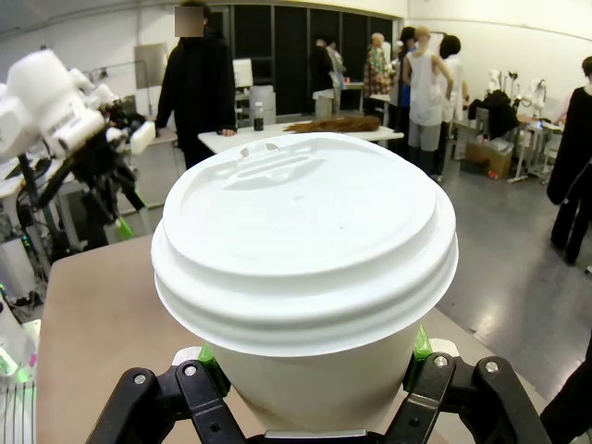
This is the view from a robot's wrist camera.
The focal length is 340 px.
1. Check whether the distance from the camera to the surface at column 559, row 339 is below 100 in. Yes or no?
Yes
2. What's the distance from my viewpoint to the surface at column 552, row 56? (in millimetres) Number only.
3453
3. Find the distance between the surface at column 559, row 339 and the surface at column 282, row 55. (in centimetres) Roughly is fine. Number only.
660
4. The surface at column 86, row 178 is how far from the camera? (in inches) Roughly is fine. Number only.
17
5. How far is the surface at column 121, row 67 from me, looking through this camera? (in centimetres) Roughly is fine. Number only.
505
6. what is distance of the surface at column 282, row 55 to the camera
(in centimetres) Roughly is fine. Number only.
624
